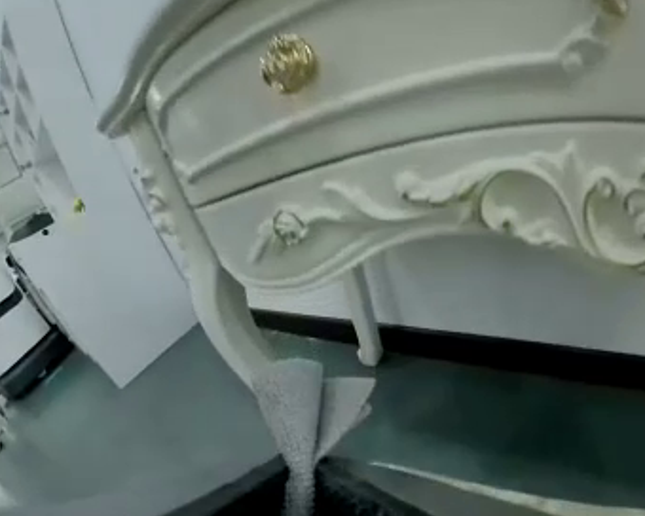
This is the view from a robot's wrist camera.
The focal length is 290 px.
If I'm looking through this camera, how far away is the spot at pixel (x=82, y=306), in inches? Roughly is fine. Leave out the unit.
39
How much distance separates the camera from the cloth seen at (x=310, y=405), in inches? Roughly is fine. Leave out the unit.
4
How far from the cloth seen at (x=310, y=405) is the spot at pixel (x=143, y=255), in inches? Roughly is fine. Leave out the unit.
56
